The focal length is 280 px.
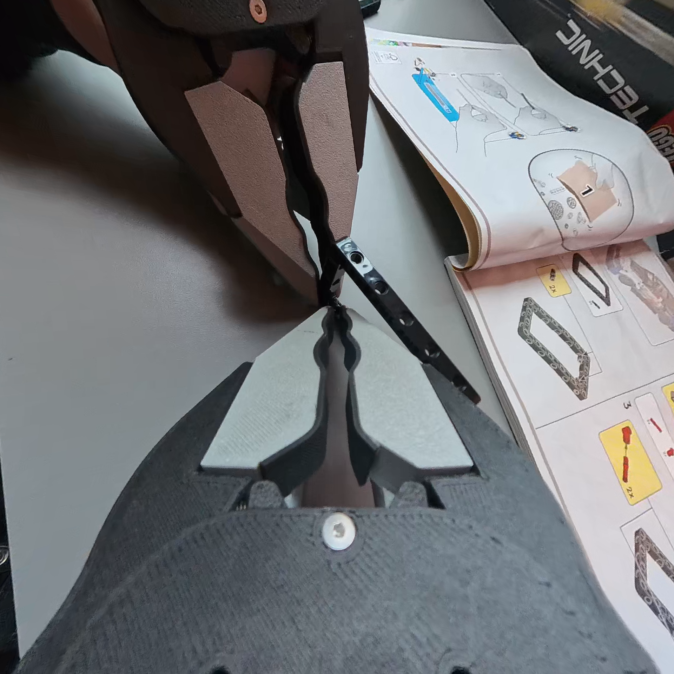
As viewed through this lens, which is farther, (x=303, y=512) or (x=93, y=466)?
(x=93, y=466)

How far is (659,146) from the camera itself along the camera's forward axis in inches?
9.72

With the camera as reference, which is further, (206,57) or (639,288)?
(639,288)

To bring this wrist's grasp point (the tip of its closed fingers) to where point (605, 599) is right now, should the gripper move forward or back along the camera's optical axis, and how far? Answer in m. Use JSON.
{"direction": "back", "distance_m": 0.107}

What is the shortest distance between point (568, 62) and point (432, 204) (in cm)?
23.6

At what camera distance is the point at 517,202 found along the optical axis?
0.17 m

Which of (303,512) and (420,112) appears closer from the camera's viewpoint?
(303,512)

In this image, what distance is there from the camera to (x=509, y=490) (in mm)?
60

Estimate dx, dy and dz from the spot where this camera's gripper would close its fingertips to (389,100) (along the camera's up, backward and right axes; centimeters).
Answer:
(17.0, -6.8, 4.1)

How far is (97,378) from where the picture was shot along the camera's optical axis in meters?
0.13

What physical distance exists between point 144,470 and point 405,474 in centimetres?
5.9

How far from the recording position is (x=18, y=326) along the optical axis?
0.439ft

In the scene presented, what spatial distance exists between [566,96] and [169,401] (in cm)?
40.4

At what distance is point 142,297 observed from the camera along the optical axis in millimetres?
149

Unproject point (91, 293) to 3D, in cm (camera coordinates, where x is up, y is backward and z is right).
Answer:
(2.2, -14.5, -12.6)

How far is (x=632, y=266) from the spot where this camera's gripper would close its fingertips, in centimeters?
24.8

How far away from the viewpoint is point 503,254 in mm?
172

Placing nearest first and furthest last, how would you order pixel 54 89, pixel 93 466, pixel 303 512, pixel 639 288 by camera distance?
pixel 303 512 → pixel 93 466 → pixel 54 89 → pixel 639 288

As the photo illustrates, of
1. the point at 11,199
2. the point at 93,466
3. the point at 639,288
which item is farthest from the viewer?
the point at 639,288

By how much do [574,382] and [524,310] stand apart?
54 mm

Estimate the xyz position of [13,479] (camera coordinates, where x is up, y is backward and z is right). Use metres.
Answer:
(-0.059, -0.117, -0.134)

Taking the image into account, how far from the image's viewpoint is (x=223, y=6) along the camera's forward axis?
8.7 centimetres

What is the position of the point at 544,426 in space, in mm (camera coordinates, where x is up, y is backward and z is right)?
(-53, -168, 124)

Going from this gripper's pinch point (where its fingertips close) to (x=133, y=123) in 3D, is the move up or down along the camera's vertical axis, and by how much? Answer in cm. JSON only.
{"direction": "up", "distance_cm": 12.1}

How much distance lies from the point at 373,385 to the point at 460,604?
2.04 inches

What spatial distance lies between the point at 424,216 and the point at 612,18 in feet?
0.83

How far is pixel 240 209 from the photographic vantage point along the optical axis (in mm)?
115
